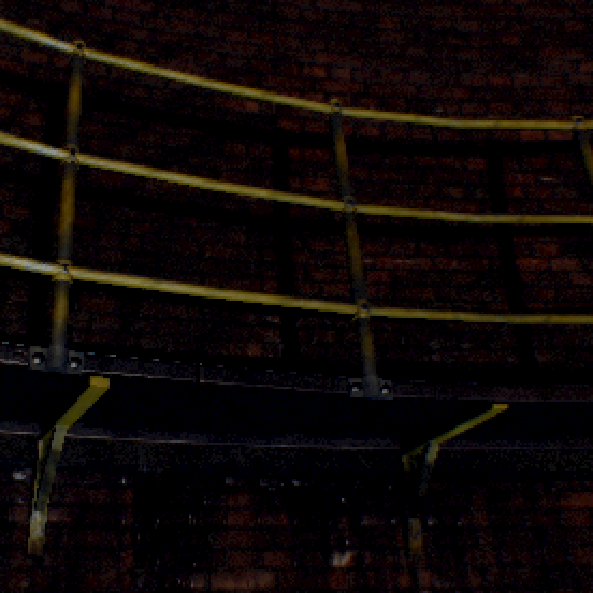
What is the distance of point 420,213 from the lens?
3.03m

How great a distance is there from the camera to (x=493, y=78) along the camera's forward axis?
460cm

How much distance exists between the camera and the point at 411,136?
14.5 feet

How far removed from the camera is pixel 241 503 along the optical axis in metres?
3.46

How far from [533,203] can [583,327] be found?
2.61 ft

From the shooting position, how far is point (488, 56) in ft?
15.2

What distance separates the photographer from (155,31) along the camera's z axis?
3938mm

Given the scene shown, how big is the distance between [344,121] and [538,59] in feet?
4.42

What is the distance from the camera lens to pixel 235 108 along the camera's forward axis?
4.08m

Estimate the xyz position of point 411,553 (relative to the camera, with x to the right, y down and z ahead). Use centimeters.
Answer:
(53, 126, 361)

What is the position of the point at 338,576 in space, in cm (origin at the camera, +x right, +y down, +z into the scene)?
(17, 136, 350)

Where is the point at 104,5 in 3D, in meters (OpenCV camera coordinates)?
(-1.12, -1.70, 3.79)

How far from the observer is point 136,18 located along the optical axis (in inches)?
153

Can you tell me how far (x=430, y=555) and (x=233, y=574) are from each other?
1028 mm

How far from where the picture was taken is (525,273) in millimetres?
4362
